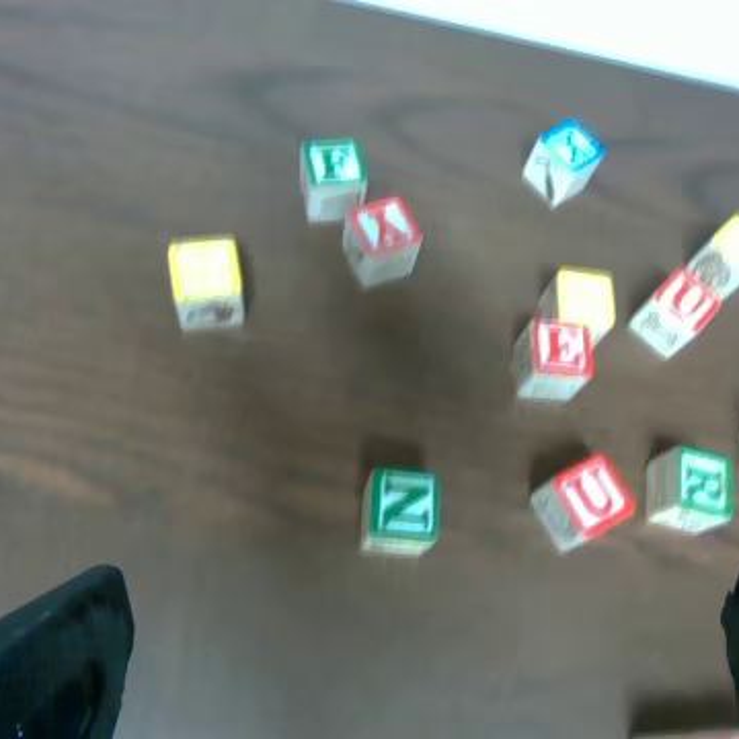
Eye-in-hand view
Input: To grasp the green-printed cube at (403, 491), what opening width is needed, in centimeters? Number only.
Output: 3.1
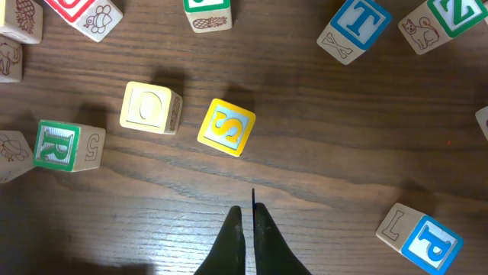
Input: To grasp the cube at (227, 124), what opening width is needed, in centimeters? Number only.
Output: 3.0
